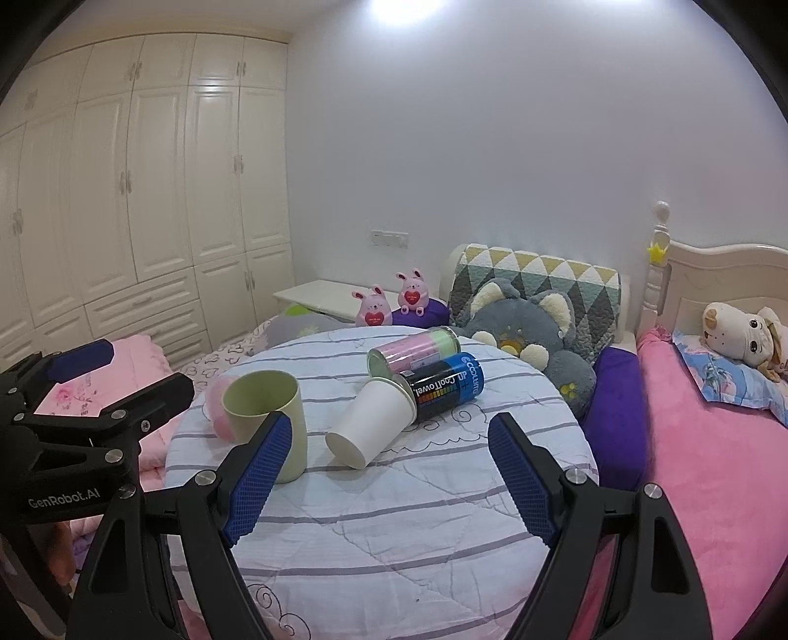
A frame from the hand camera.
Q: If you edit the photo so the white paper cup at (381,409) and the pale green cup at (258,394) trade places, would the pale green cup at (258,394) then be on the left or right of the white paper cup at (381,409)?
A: right
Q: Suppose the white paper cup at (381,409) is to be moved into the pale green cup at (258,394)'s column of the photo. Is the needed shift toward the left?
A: yes
